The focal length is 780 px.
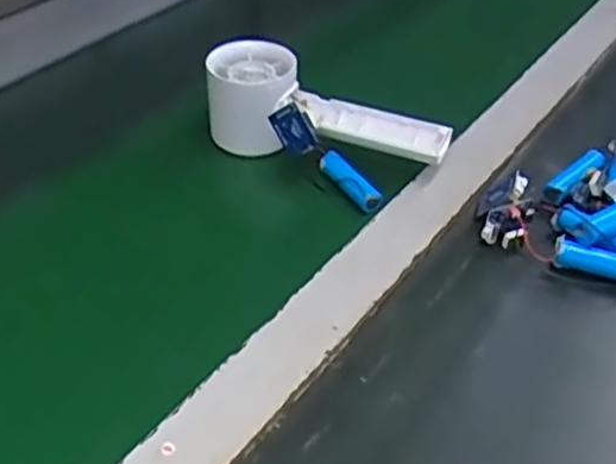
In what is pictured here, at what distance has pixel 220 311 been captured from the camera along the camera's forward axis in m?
0.538

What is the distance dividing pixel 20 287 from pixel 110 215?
0.085 m

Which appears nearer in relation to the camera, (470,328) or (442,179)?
(470,328)

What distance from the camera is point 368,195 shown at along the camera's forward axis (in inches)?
18.17

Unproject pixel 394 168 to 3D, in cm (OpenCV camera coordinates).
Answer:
(5.2, -3.9, 47.6)

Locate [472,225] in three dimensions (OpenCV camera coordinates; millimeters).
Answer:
(95, -4, 456)

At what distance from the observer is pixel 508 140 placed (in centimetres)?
53.5

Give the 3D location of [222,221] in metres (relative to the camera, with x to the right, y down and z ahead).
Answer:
(-0.057, -0.007, 0.526)

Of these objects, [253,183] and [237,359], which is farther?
[253,183]

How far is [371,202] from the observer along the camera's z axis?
0.464 metres

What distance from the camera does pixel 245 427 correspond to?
34.0 cm

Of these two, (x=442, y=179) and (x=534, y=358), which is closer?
(x=534, y=358)

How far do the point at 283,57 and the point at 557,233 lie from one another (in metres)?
0.201

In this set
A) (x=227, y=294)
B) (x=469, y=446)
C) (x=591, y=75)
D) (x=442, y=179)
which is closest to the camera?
(x=469, y=446)

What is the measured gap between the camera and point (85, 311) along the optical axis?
0.555m

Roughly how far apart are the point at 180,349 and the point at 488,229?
238 mm

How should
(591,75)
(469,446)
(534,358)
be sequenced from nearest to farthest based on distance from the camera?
(469,446)
(534,358)
(591,75)

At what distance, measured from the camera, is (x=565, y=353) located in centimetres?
38.3

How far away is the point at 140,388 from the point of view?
551mm

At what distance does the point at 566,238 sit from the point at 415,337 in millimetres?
107

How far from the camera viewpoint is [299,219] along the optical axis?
1.654 ft

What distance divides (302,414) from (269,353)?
3.9 cm

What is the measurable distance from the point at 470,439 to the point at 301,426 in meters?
0.074
